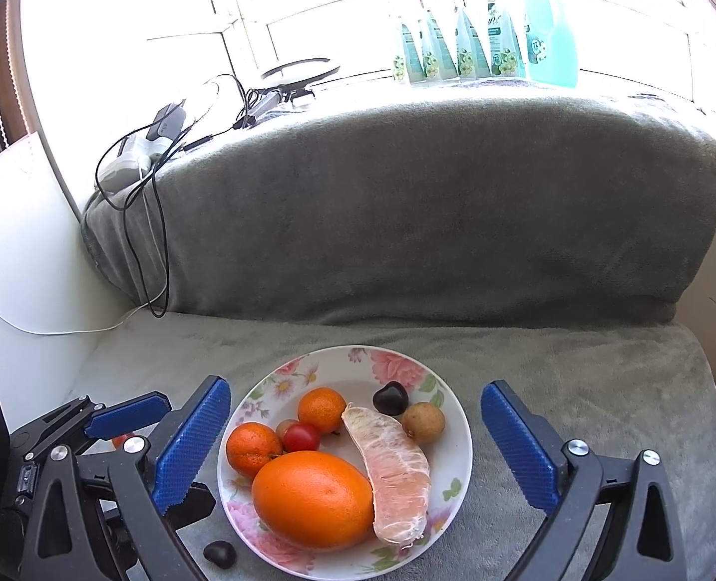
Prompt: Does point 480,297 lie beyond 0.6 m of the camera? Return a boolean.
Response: False

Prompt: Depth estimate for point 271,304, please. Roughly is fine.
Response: Approx. 36 cm.

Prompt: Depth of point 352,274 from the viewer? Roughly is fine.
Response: Approx. 29 cm.

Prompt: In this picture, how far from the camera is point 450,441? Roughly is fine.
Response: Approx. 17 cm.

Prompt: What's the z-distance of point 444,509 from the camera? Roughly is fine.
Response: Approx. 14 cm.

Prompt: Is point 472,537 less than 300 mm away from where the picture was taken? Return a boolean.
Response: True

